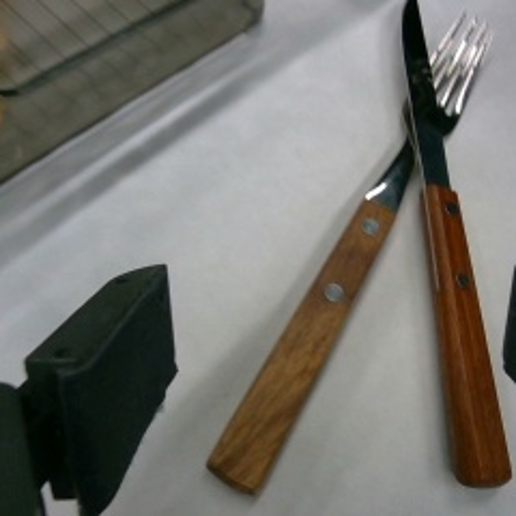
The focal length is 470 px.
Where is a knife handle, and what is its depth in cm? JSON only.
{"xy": [478, 452], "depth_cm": 13.4}
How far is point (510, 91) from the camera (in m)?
0.212
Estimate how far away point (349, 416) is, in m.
0.143
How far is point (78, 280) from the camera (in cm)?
14.6
